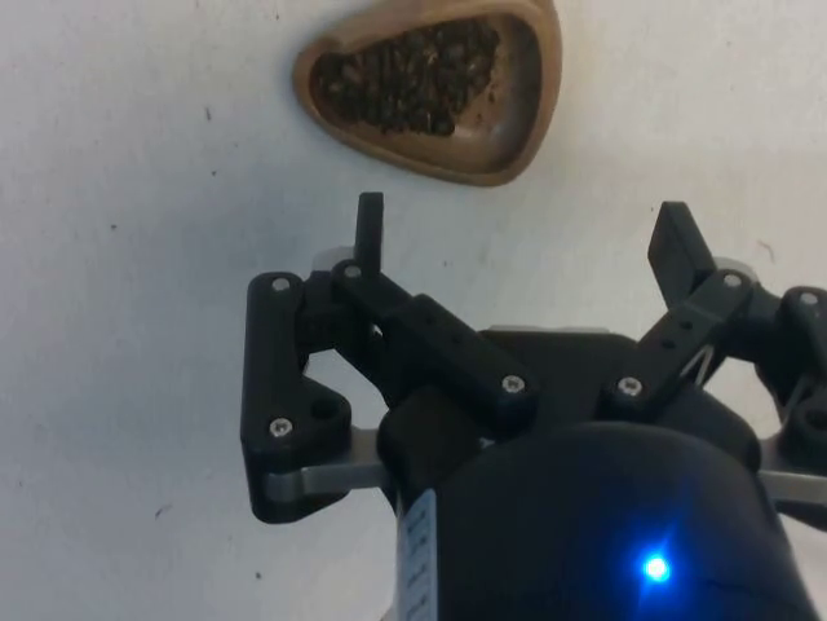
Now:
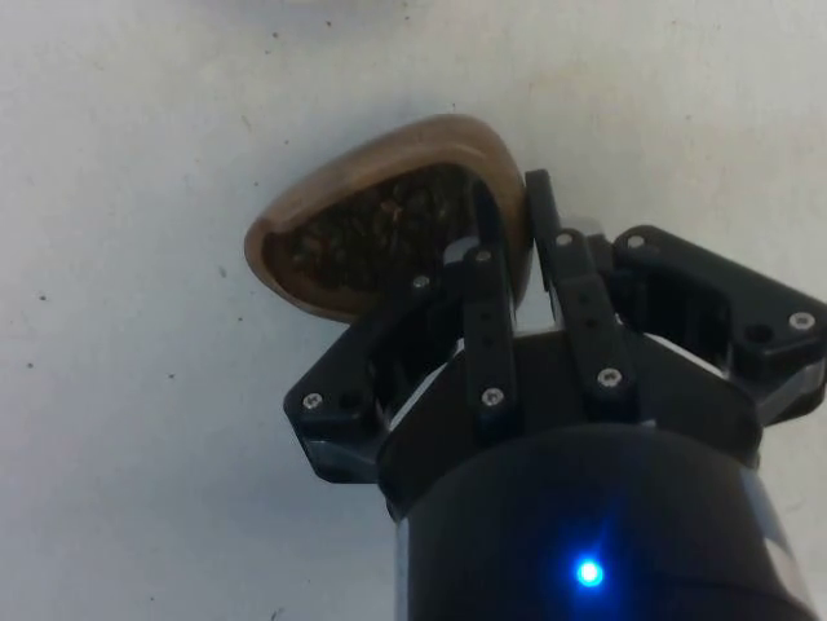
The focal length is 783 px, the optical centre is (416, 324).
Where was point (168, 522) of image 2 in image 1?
[66, 395]
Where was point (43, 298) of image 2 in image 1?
out of view
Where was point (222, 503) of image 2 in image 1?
[137, 380]
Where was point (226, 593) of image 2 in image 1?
[115, 479]
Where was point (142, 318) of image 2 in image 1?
[97, 154]
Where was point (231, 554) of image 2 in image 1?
[133, 437]
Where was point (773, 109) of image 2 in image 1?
[808, 46]
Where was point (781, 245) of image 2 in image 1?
[772, 182]
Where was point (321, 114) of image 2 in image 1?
out of view
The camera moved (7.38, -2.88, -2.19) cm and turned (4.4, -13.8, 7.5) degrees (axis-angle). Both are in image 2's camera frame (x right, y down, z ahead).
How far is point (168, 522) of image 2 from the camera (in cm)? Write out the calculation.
In image 1: (66, 395)
Lens distortion: small
Corrected for the turn = (66, 395) rotated by (-4.4, 13.8, -7.5) degrees = (286, 480)
Disparity in x = 286 − 168 = 118 px
Pixels from centre = 286 − 416 = -130 px
Depth = (focal length × move right − pixels from centre × move ahead) ÷ disparity = (783 × 7.38 − (-130) × (-2.19)) ÷ 118 = (5778.54 − 284.7) ÷ 118 = 5493.84 ÷ 118 = 46.6 cm
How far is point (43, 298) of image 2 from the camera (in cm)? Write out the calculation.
In image 1: out of view, so can't triangulate
Estimated depth ≈ 37.3 cm
